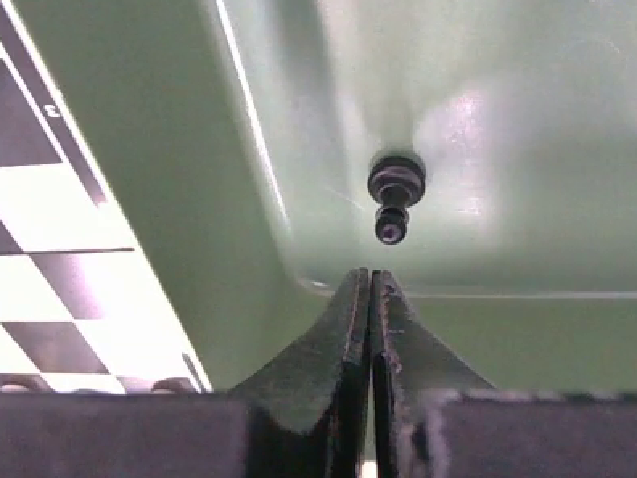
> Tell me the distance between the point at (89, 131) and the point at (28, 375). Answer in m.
approx. 0.181 m
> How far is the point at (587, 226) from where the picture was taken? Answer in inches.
approx. 6.7 in
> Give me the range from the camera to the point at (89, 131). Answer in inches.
approx. 4.3 in
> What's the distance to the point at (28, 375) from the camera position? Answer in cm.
approx. 25.7 cm
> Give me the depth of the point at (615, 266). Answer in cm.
approx. 17.7 cm
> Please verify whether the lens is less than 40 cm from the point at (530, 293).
yes
